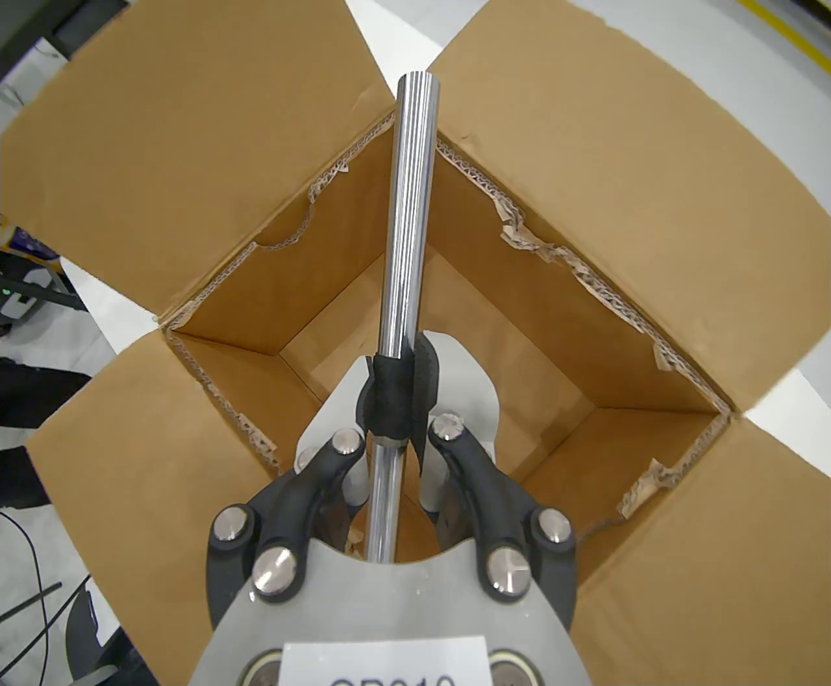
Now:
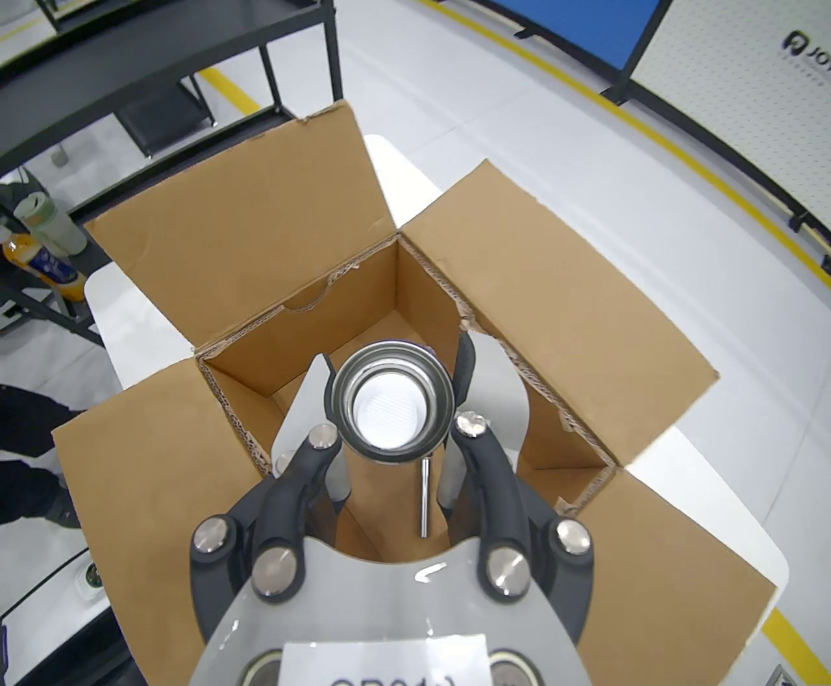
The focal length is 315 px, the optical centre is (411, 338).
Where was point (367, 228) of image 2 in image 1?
[351, 105]
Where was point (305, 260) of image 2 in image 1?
[269, 170]
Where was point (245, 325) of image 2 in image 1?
[213, 276]
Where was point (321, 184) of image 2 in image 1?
[265, 42]
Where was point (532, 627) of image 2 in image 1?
on the gripper
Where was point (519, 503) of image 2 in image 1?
on the gripper
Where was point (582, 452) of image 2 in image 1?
[679, 392]
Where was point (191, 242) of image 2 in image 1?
[97, 172]
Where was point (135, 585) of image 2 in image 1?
[149, 601]
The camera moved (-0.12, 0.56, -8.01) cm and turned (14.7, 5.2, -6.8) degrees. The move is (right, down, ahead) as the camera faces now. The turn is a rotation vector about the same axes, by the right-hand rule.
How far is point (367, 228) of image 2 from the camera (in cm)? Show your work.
Match in image 1: (351, 105)
Lens distortion: too large to triangulate
Estimated depth ≈ 31.5 cm
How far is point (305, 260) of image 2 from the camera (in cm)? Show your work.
Match in image 1: (269, 170)
Lens distortion: small
With the camera's turn undone = (269, 170) rotated by (-14.7, -5.2, 6.8) degrees = (265, 243)
Disparity in x = 265 − 305 = -40 px
Pixels from centre = 265 − 411 = -146 px
Depth = (focal length × move right − pixels from centre × move ahead) ÷ disparity = (315 × (-0.12) − (-146) × (-8.01)) ÷ (-40) = (-37.8 − 1169.46) ÷ (-40) = -1207.26 ÷ (-40) = 30.2 cm
